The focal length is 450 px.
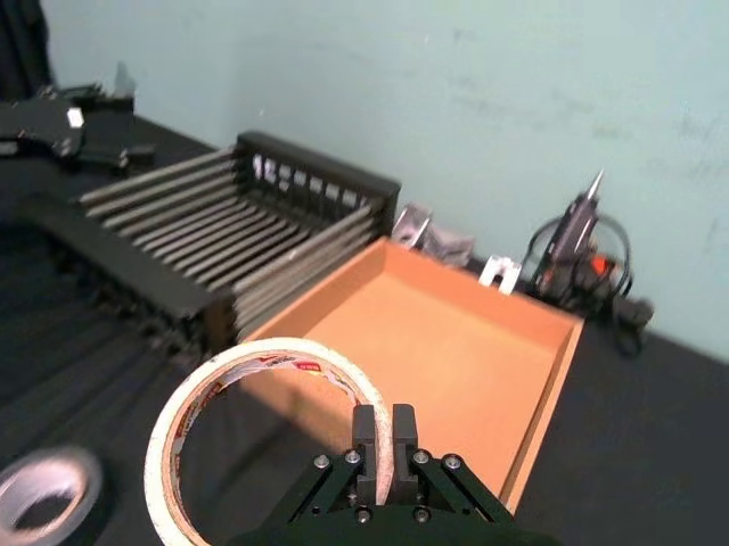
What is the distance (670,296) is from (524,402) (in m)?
0.20

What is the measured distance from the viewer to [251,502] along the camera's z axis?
0.877 ft

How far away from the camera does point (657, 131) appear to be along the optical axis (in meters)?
0.38

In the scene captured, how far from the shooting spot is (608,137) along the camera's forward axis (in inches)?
15.72

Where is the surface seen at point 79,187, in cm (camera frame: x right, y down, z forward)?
(-36.9, -11.9, 56.9)

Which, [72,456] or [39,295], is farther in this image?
[39,295]

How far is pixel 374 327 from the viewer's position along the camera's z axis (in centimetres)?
40.4

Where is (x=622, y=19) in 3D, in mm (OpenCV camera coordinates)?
(206, -211, 360)

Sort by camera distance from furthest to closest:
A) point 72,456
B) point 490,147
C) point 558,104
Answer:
1. point 490,147
2. point 558,104
3. point 72,456

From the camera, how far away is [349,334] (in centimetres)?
39.2

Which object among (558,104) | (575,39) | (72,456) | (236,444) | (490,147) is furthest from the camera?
(490,147)

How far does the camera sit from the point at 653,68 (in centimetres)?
36.1

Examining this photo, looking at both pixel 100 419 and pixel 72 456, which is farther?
pixel 100 419

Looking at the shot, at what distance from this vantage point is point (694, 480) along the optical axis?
0.31m

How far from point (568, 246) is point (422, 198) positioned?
190mm

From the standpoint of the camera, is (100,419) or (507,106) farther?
(507,106)

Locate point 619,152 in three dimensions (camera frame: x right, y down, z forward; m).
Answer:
(0.226, -0.114, 0.400)

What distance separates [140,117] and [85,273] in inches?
20.59

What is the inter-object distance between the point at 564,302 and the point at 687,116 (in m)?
0.18

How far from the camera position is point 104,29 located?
0.77 meters

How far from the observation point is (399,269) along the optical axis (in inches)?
18.08

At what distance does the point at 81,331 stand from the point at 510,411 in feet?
1.15

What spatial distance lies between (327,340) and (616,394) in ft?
0.80
